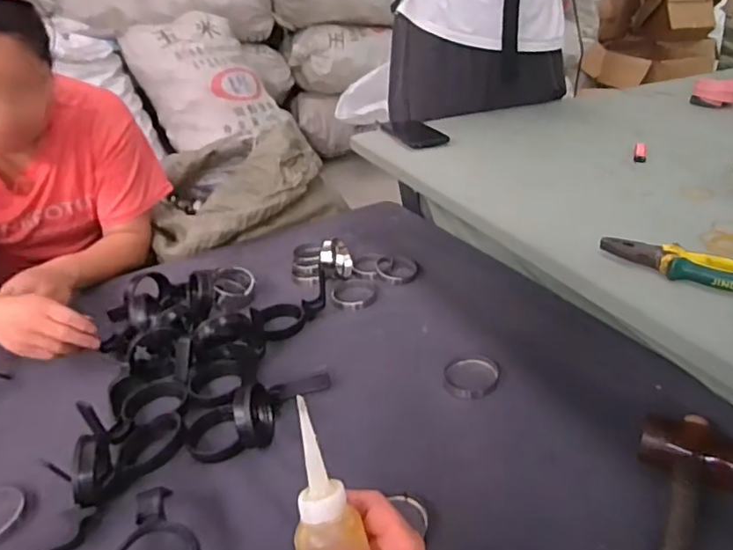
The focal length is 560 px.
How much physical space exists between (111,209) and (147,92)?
1.281 meters

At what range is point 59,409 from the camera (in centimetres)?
79.2

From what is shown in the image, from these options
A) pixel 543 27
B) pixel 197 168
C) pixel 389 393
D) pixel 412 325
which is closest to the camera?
pixel 389 393

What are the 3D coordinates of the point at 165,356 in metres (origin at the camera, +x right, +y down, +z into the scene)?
(-0.253, 0.105, 0.807)

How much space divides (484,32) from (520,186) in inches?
15.36

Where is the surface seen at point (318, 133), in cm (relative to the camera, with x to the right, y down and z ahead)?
(-19.5, -65.5, 260.7)

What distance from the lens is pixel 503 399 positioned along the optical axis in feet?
2.179

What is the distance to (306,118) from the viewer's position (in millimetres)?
2598

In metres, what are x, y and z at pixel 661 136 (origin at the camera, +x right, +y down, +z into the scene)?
(0.548, -0.256, 0.936)

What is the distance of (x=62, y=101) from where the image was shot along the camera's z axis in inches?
39.85

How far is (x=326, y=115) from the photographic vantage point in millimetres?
2577

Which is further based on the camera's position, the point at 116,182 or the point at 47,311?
the point at 116,182

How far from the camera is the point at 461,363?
28.32 inches

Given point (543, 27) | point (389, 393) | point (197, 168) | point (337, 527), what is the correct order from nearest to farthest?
1. point (337, 527)
2. point (389, 393)
3. point (543, 27)
4. point (197, 168)

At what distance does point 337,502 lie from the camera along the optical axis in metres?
0.380

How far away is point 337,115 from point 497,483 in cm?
216.2

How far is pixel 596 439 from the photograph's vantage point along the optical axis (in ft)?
1.929

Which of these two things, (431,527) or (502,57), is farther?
(502,57)

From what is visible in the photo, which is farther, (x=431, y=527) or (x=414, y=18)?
(x=414, y=18)

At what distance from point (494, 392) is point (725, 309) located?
297 millimetres

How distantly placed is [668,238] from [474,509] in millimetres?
377

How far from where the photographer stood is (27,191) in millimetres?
1045

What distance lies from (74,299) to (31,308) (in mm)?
215
